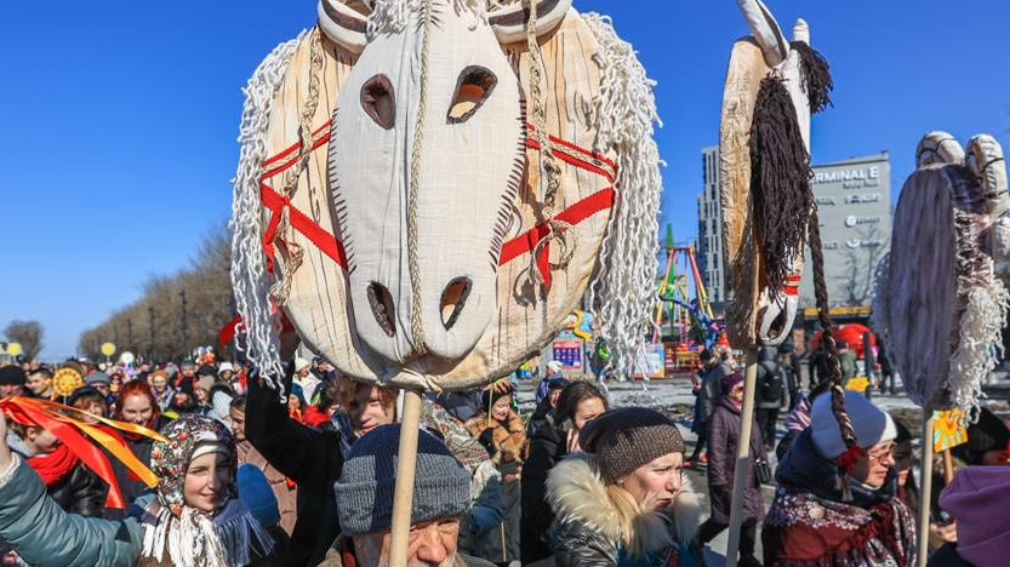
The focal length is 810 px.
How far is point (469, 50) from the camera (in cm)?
115.7
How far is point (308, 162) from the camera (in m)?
1.25
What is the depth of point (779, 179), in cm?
141.4
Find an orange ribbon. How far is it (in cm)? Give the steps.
Pixel: (80, 436)
Edge pixels: (1, 400), (157, 477)
Apparent size = sqrt((157 - 1)**2 + (477 - 400)**2) = 174 px
Actual size ~ 39.7 cm
Depth = focal length * actual size / apparent size = 810 * 39.7 / 174 = 184.8 cm
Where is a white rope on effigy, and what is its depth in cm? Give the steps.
Pixel: (258, 215)
Edge pixels: (261, 378), (275, 46)
Apparent size = sqrt((275 - 261)**2 + (378 - 46)**2) = 332 px
Actual size ~ 52.4 cm
Depth = focal length * actual size / apparent size = 810 * 52.4 / 332 = 127.8 cm
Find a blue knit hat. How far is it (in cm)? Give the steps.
Pixel: (378, 482)
Edge pixels: (335, 488), (471, 475)
Apparent size = sqrt((471 - 335)**2 + (488 - 475)**2) = 137 px
Actual size ~ 21.6 cm
Depth = focal length * actual size / apparent size = 810 * 21.6 / 137 = 127.7 cm
